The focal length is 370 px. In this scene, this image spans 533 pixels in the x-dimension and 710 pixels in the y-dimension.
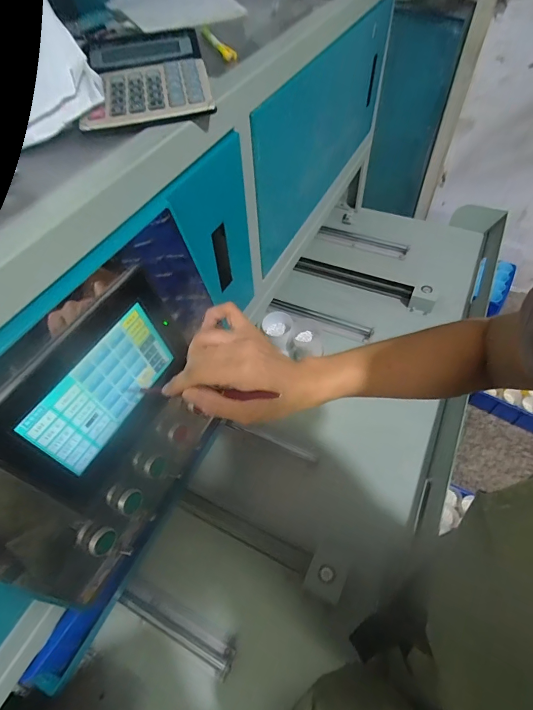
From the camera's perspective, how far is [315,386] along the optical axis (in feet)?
1.16

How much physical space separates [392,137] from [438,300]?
2.434ft

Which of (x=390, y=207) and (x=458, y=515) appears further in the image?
(x=390, y=207)

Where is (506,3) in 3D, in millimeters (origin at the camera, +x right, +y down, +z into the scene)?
(653, -957, 1012)

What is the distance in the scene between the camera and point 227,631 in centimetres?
60.3

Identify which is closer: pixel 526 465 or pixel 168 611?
pixel 168 611

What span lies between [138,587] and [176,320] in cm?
49.1

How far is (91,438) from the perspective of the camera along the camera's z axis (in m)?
0.35

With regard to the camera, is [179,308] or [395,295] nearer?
[179,308]

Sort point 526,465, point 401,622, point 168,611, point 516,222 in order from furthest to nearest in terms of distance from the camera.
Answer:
1. point 516,222
2. point 526,465
3. point 168,611
4. point 401,622

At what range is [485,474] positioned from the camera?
124.9cm

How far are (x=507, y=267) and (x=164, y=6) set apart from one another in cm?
142.0

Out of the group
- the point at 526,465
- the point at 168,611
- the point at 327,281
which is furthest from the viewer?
the point at 526,465

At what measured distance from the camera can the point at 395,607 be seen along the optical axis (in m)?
0.39

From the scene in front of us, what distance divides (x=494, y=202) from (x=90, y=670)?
5.840 ft

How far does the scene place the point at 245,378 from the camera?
12.28 inches

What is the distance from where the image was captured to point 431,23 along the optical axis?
1.10m

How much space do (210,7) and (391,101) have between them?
84.8 centimetres

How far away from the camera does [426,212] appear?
1523mm

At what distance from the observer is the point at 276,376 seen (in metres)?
0.33

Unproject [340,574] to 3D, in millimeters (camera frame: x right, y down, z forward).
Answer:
(120, 358, 606)

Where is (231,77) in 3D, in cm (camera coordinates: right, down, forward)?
(-4.3, -34.5, 46.2)

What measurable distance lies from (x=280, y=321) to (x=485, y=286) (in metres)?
0.66
